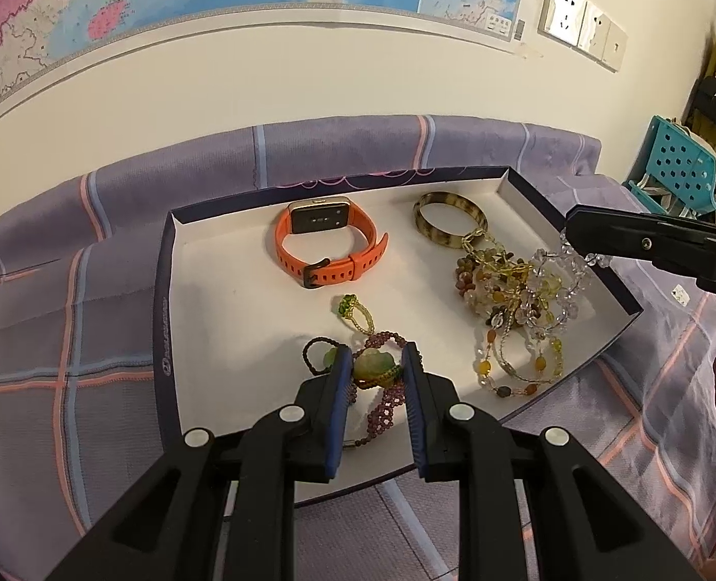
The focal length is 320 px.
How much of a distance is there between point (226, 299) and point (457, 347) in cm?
13.9

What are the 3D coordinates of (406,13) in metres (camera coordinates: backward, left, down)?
(-0.205, -0.042, -0.256)

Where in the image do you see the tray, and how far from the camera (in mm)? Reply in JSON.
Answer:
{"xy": [165, 302], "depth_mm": 150}

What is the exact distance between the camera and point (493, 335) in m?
0.17

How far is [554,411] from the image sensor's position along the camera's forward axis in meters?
0.15

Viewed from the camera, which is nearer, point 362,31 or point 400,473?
point 400,473

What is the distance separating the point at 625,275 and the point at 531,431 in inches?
8.26

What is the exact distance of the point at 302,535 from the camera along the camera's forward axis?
107mm

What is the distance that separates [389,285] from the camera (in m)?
0.20

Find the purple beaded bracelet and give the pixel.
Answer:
(386, 394)

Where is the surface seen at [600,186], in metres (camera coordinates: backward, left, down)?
(-0.340, -0.351, -0.147)

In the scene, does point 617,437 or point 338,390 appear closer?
point 338,390

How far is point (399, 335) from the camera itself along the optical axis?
0.18 metres

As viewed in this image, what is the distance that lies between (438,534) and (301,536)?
0.06 m

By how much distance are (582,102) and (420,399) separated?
55.6cm

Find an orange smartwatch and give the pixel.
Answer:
(329, 251)

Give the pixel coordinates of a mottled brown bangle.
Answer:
(448, 214)

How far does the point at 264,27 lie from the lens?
0.18 metres

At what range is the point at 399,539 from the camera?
0.11m

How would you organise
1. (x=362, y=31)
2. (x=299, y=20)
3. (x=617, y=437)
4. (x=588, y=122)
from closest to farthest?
(x=617, y=437) → (x=299, y=20) → (x=362, y=31) → (x=588, y=122)

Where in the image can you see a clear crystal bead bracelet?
(561, 280)

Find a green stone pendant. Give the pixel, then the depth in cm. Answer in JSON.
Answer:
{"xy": [371, 365], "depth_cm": 12.3}

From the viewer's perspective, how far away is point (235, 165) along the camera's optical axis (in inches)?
9.62
